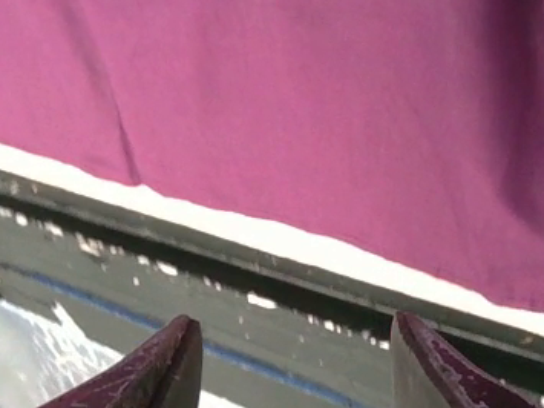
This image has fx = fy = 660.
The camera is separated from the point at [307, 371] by 14.2 in.
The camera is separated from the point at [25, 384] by 27.0 in.
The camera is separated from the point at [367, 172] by 9.5 in.
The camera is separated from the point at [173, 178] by 12.2 in.
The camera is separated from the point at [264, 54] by 9.2 in.
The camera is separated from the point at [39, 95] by 13.0 in.
